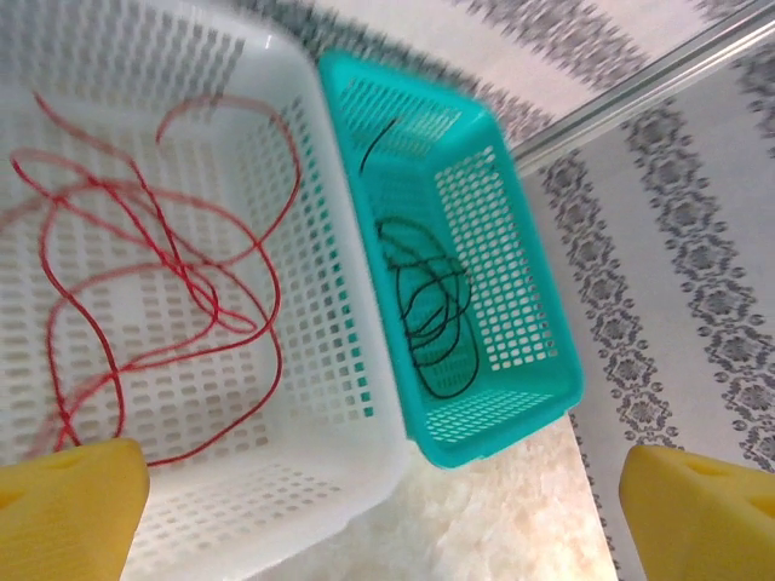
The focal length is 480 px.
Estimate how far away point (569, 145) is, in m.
0.711
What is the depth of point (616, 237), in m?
0.675
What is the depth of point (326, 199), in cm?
35.4
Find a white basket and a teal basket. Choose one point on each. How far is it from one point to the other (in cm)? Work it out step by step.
White basket: pixel (313, 460), depth ~ 33.5 cm
Teal basket: pixel (482, 351), depth ~ 55.7 cm
Offset across the image ~ 17.5 cm
Depth offset = 55.7 - 33.5 = 22.2 cm
Total distance = sqrt(offset across the image**2 + depth offset**2) = sqrt(17.5**2 + 22.2**2) = 28.3 cm
